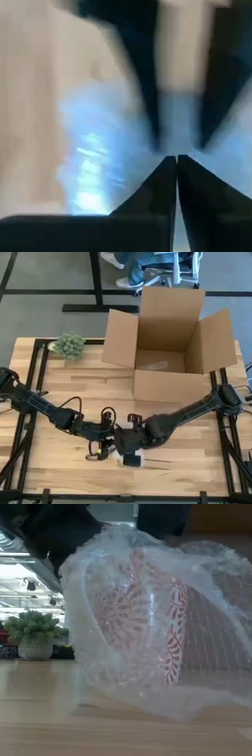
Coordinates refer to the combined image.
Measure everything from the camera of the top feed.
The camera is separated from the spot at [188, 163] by 3.5 inches.
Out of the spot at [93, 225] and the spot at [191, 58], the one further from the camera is the spot at [191, 58].
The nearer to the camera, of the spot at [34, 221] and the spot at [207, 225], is the spot at [34, 221].
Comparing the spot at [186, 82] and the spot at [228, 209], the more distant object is the spot at [186, 82].
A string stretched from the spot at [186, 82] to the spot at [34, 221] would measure 7.5 inches.
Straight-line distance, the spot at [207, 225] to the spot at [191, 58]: 6.8 inches.
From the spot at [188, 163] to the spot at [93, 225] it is 2.5 inches.
